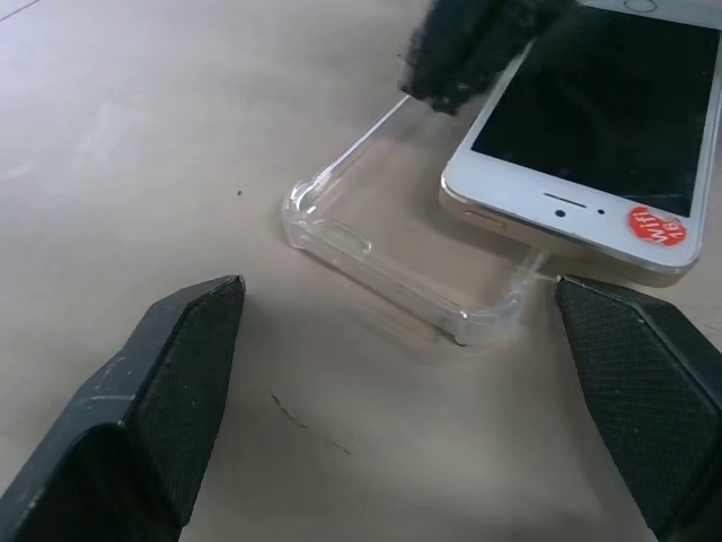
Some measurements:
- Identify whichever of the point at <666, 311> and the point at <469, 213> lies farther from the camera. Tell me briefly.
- The more distant is the point at <469, 213>.
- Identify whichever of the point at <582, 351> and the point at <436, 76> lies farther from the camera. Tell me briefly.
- The more distant is the point at <436, 76>.
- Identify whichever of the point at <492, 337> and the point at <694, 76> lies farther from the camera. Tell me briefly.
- The more distant is the point at <694, 76>.
